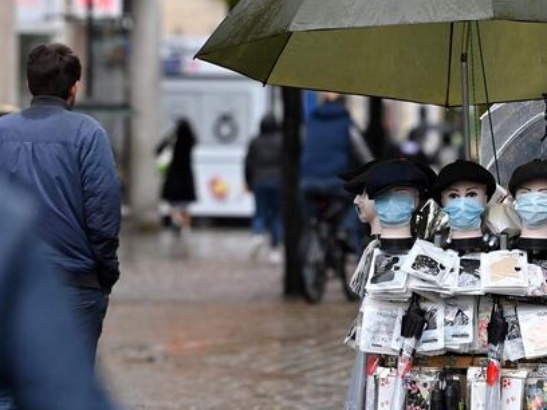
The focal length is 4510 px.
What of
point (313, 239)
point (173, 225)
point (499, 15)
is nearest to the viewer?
point (499, 15)

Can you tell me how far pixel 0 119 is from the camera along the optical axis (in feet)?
54.9

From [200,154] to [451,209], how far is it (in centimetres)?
5994

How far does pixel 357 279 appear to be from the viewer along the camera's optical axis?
47.6 ft

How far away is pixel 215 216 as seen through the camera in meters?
74.6

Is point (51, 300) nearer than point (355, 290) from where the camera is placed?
Yes

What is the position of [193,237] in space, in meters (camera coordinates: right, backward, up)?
(-1.18, -66.86, -0.49)

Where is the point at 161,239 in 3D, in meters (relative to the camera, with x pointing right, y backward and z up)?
(-1.62, -65.36, -0.50)

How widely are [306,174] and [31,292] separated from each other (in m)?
35.6

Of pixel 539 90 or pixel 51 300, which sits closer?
pixel 51 300

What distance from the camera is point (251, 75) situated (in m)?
16.4

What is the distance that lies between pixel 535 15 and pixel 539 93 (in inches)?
96.5

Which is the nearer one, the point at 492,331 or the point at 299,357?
the point at 492,331

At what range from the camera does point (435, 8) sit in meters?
14.0

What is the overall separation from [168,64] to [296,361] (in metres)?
45.9

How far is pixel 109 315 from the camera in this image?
38.2 meters

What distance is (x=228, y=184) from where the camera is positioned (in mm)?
74005

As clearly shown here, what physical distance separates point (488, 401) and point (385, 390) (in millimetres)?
399

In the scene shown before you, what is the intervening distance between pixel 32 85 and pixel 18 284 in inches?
469

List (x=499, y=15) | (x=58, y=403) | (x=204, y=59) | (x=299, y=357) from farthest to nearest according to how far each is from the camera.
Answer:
(x=299, y=357) → (x=204, y=59) → (x=499, y=15) → (x=58, y=403)

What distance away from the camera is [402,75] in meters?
17.0

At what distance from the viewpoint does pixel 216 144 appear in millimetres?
74259

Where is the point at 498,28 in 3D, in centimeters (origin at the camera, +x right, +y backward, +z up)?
(84, -1688, 66)
